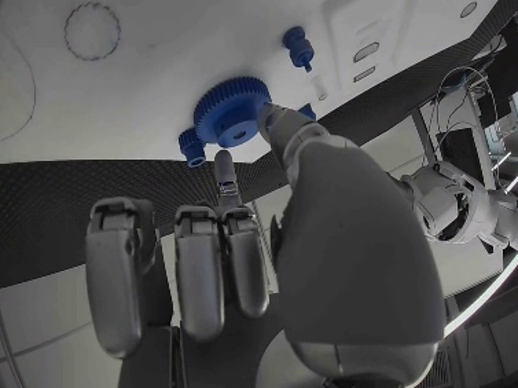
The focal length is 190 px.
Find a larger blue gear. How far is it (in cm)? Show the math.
Position in the image: (226, 116)
Opposite edges: (197, 130), (268, 94)
Apparent size = sqrt((268 - 197)^2 + (130 - 94)^2) = 80 px
Physical size ≈ 5.7 cm
Distance from the camera = focal length * physical size / apparent size = 190 * 5.7 / 80 = 13.5 cm
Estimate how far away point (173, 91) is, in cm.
9.7
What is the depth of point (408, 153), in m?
1.163
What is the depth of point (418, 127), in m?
0.711
